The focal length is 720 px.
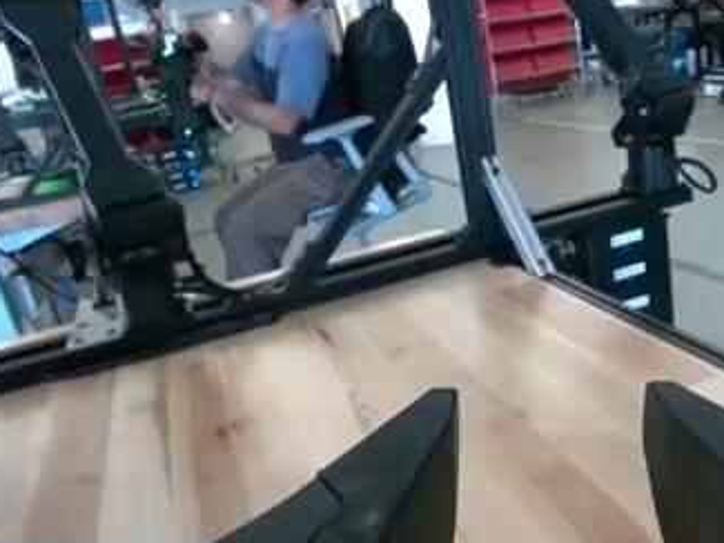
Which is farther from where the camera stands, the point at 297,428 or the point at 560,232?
the point at 560,232

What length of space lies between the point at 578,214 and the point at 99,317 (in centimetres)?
53.6

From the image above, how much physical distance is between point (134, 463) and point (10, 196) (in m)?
1.85

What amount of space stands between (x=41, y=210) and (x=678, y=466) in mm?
2223

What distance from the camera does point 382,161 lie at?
75.4 centimetres

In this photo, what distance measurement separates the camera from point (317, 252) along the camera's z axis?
771 mm

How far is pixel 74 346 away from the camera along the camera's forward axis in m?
0.74

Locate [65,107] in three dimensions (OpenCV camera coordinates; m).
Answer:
(-0.265, -0.149, 0.719)

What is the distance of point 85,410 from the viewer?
64.4 centimetres

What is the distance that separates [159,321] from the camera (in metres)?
0.75

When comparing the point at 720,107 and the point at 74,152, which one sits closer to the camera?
the point at 74,152

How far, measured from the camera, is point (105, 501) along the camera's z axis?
1.619ft

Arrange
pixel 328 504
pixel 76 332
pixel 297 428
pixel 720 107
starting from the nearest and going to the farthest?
pixel 328 504 → pixel 297 428 → pixel 76 332 → pixel 720 107

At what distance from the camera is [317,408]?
0.55 metres

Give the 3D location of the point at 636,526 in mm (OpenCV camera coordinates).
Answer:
(137, 128, 341)

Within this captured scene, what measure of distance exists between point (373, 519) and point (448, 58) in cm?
71.2

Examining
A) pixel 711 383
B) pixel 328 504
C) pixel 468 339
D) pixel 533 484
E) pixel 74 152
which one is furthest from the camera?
pixel 74 152

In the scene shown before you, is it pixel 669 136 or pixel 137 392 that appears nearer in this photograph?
pixel 137 392

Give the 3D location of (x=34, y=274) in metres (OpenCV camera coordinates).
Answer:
(-0.894, 0.012, 2.192)

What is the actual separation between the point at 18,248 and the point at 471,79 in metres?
1.74

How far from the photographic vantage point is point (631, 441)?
0.41 m

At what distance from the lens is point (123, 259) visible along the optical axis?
0.73 m

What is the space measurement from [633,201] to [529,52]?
3.86 metres
